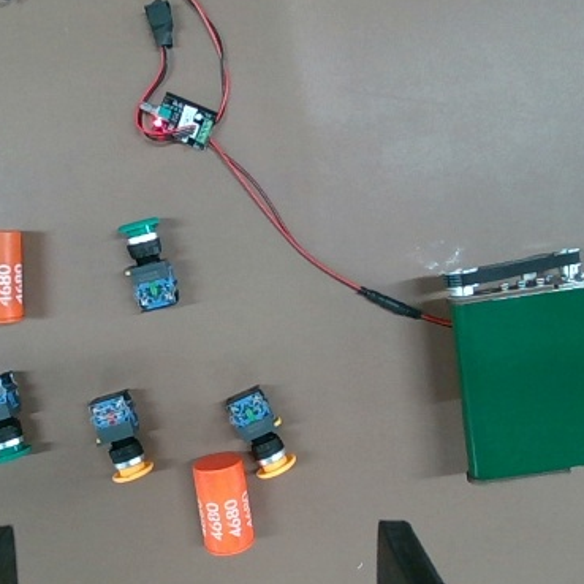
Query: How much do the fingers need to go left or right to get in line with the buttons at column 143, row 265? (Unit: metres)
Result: It comes to 0.075m to the left.
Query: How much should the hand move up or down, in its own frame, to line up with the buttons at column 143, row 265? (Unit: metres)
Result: It's 0.065m up.
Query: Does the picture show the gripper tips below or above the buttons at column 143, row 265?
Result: In the picture, the gripper tips are below the buttons at column 143, row 265.
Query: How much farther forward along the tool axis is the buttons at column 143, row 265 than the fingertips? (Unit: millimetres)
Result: Still 386mm.
